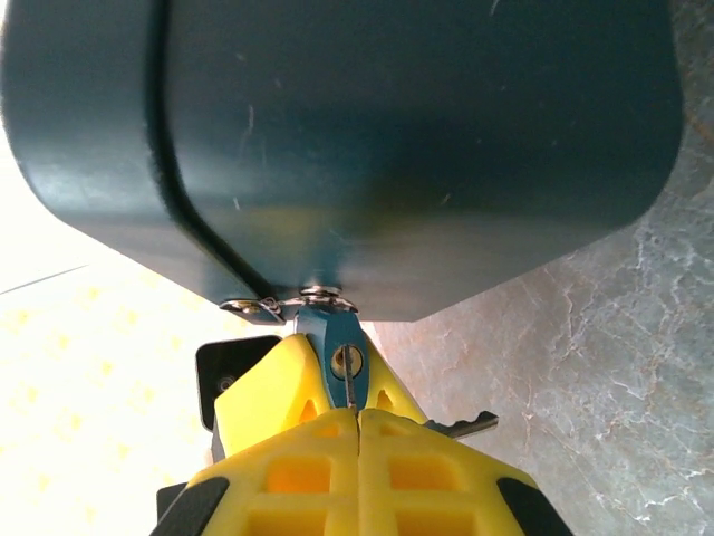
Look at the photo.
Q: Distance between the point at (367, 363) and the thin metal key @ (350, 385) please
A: Looks like 0.7 cm.
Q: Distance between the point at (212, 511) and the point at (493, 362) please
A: Looks like 22.3 cm.
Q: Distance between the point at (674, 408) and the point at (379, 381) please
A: Looks like 9.1 cm.
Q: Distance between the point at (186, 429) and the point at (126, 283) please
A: Looks like 28.9 cm.
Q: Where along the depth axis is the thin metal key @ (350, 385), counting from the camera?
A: About 10.4 cm from the camera.
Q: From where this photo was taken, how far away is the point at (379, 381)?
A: 11.1 cm or so.
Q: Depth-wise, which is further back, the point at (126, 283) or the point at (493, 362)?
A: I'd go with the point at (126, 283).
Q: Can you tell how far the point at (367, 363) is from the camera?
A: Around 10.7 cm.
